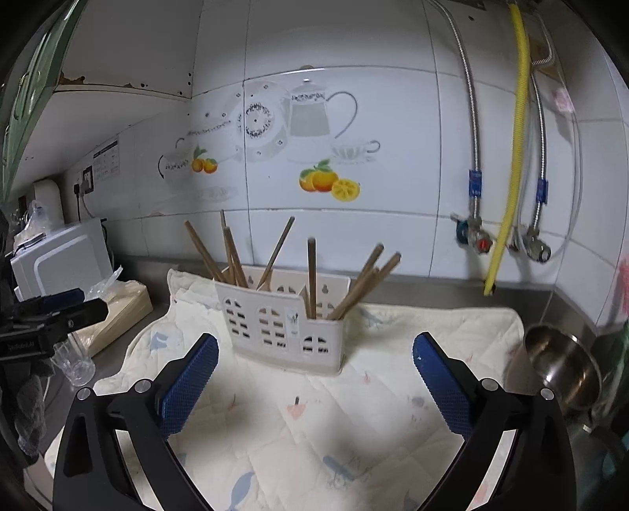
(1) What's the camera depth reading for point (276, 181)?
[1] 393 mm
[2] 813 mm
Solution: [1] 393 mm
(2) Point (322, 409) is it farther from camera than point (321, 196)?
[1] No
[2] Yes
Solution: [1] No
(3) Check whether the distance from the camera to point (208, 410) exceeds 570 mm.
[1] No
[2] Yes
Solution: [1] No
